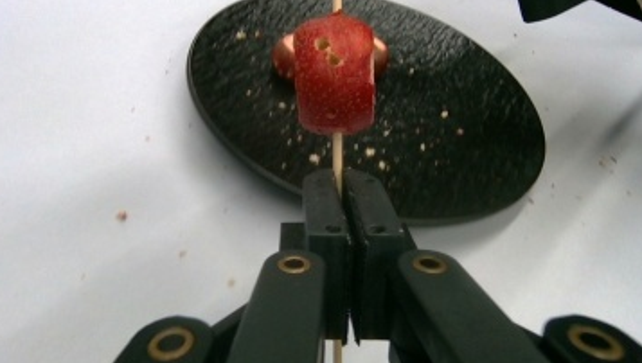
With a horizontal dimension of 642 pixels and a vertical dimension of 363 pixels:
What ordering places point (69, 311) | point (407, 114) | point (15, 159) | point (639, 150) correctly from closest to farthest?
point (69, 311)
point (15, 159)
point (407, 114)
point (639, 150)

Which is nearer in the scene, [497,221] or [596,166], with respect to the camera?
[497,221]

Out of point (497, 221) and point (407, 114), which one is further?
point (407, 114)

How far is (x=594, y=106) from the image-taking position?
1.016 ft

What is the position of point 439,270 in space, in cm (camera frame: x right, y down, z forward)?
(2.1, 1.6, 7.0)

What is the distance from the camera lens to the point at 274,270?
2.71 inches

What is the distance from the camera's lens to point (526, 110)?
0.805 feet

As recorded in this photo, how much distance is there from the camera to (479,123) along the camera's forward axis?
0.789 ft

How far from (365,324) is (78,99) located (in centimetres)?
19.9

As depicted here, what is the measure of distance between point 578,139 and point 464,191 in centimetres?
13.9

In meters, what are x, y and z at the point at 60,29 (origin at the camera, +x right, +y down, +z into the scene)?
(-0.164, -0.096, 0.235)

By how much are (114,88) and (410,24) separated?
21.1 cm

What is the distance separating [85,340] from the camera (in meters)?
0.131

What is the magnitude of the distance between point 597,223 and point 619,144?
0.305ft

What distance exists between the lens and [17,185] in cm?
16.2

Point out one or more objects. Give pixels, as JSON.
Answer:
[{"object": "thin wooden skewer", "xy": [335, 153]}]

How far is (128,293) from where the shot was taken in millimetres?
144

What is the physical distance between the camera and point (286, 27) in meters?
0.264
